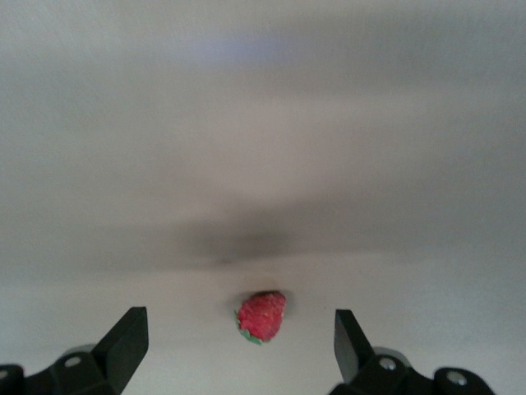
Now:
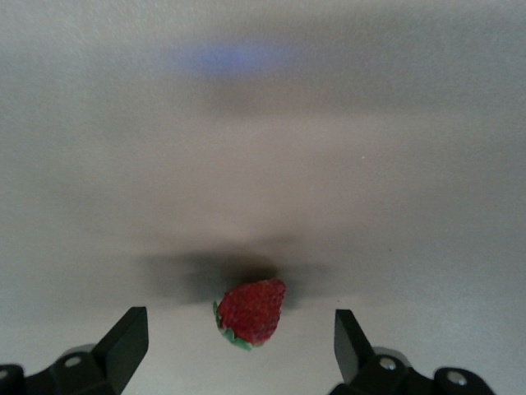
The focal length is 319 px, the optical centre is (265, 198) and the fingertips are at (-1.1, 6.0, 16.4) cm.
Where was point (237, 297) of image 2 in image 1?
[251, 308]
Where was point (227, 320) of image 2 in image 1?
[244, 324]
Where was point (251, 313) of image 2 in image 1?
[262, 319]
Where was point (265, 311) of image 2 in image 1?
[271, 317]
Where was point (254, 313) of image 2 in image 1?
[263, 319]
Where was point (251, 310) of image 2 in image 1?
[261, 317]
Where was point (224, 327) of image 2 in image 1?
[242, 329]
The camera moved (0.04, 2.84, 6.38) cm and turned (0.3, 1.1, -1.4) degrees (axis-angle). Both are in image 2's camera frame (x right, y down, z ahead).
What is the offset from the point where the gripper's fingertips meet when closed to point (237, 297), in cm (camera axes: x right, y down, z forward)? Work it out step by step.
Same point in image 1: (251, 308)
Lens distortion: small
Without the rotation = (251, 308) rotated by (-0.3, -1.1, 1.4) degrees = (242, 310)
Disparity in y = 310 - 297 = 13 px
Pixels from centre = 310 - 198 = 112 px
Depth = (focal length * move down - pixels from centre * move ahead) / disparity = (319 * 2.84 - 112 * 6.38) / 13 = (905.96 - 714.56) / 13 = 191.4 / 13 = 14.7 cm
Right of the camera = (x - centre x) * depth / focal length = (237 - 265) * 14.7 / 319 = -1.3 cm
Down from the camera = (y - centre y) * depth / focal length = (297 - 198) * 14.7 / 319 = 4.6 cm
Offset = (right, down, depth) - fingertips = (-1.3, 4.6, 14.7) - (-1.1, 6.0, 16.4) = (-0.2, -1.4, -1.7) cm
If I closed now, would that point be between the fingertips? maybe
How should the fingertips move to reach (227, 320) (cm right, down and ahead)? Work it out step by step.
Same point in image 1: (244, 324)
Lens distortion: small
Without the rotation = (244, 324) rotated by (-0.3, -1.1, 1.4) degrees = (235, 326)
Disparity in x = 235 - 227 = 8 px, too small to triangulate
Estimated depth ~ 14.9 cm
Right of the camera = (x - centre x) * depth / focal length = (227 - 265) * 14.9 / 319 = -1.8 cm
Down from the camera = (y - centre y) * depth / focal length = (320 - 198) * 14.9 / 319 = 5.7 cm
Offset = (right, down, depth) - fingertips = (-1.8, 5.7, 14.9) - (-1.1, 6.0, 16.4) = (-0.7, -0.3, -1.5) cm
If I closed now, would that point be between the fingertips? yes
